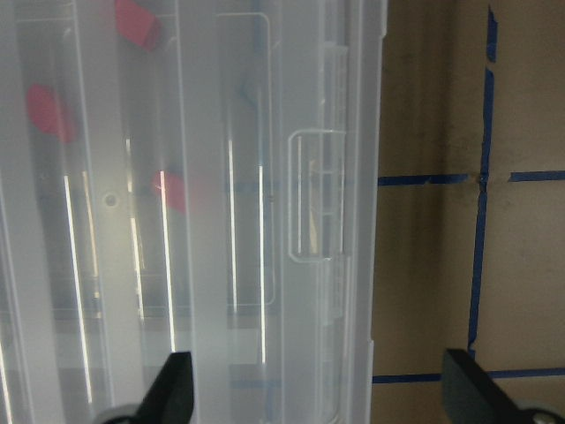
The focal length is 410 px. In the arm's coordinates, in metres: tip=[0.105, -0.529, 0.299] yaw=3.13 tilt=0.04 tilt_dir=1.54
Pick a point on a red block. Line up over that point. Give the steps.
Red block: pixel (138, 24)
Going straight down, the gripper lands at: (296, 229)
Gap right in the image ≈ -0.109 m
Gap up in the image ≈ 0.171 m
Image right, in the arm's axes = (cos(yaw), sin(yaw)) = (cos(3.13), sin(3.13)) = (-1.000, 0.012)
Image up, in the arm's axes = (-sin(yaw), cos(yaw)) = (-0.012, -1.000)
Move = gap right × image right + gap up × image up = -0.109 × (-1.000, 0.012) + 0.171 × (-0.012, -1.000) = (0.107, -0.172) m
New position = tip + move = (0.105, -0.529) + (0.107, -0.172) = (0.212, -0.701) m
Distance to move = √(0.107² + (-0.172)²) = 0.203 m
Lined up already (within 0.02 m)? 0.203 ≥ 0.02, so no
